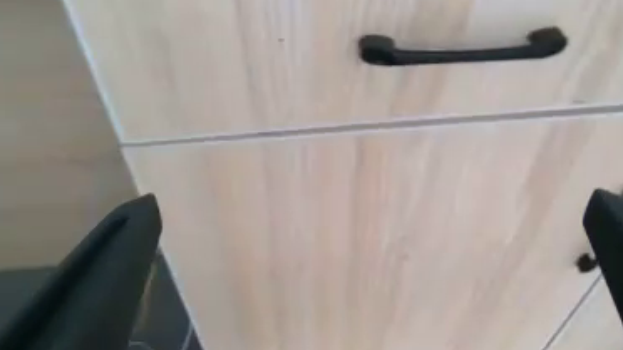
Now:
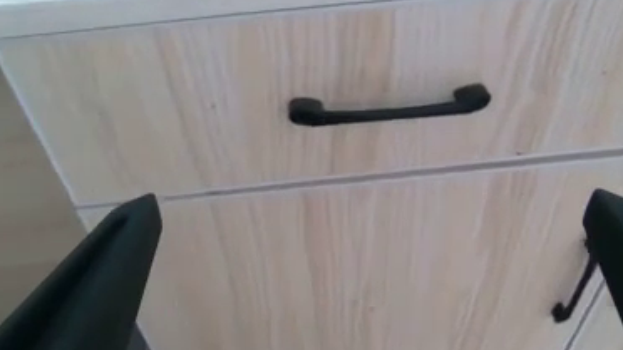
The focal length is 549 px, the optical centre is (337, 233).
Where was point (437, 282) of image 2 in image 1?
[472, 231]
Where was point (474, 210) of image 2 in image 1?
[523, 159]
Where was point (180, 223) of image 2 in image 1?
[226, 165]
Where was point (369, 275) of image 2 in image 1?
[407, 223]
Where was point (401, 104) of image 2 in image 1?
[474, 46]
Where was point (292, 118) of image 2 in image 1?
[361, 56]
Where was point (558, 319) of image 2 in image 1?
[582, 269]
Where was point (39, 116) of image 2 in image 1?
[93, 45]
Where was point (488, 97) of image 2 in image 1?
[563, 42]
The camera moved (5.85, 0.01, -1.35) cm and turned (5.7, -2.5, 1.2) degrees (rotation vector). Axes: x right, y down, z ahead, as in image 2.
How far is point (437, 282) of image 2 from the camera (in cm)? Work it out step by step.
Same point in image 1: (472, 231)
Lens distortion: small
Corrected for the turn = (472, 231) rotated by (-5.7, 2.5, -1.2) degrees = (499, 283)
Disparity in x = 499 - 437 = 62 px
Pixels from centre = 499 - 337 = 162 px
Depth = (focal length · move right - pixels from centre · move ahead) / disparity = (549 · 5.85 - 162 · (-1.35)) / 62 = (3211.65 - (-218.7)) / 62 = 3430.35 / 62 = 55.3 cm
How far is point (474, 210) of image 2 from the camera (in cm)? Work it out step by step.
Same point in image 1: (523, 159)
Lens distortion: small
Corrected for the turn = (523, 159) rotated by (-5.7, 2.5, -1.2) degrees = (547, 209)
Disparity in x = 547 - 474 = 73 px
Pixels from centre = 547 - 337 = 210 px
Depth = (focal length · move right - pixels from centre · move ahead) / disparity = (549 · 5.85 - 210 · (-1.35)) / 73 = (3211.65 - (-283.5)) / 73 = 3495.15 / 73 = 47.9 cm
